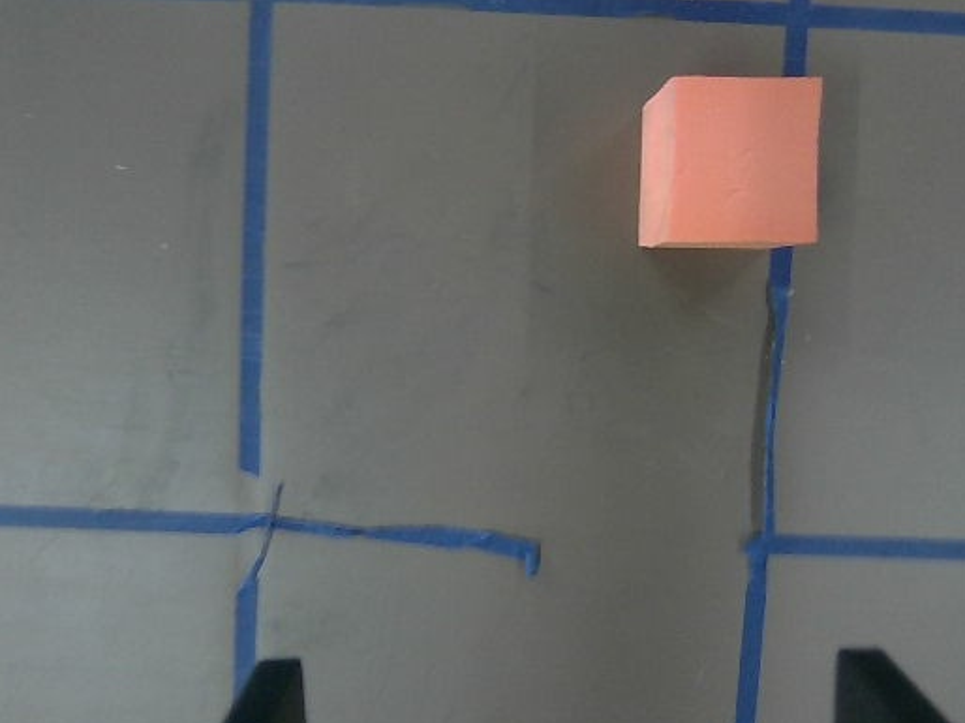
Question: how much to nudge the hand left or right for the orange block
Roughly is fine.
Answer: Right 7 cm

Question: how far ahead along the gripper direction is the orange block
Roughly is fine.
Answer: 19 cm

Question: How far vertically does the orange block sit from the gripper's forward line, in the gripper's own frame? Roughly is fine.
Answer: Up 12 cm

